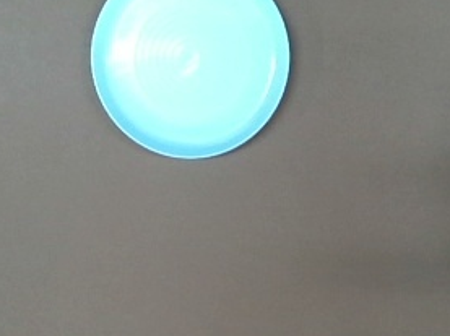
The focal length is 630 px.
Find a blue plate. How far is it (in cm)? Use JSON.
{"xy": [190, 56], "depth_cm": 59.5}
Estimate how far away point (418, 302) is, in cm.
63.4
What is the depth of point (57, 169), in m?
0.63
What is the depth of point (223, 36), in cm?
58.8
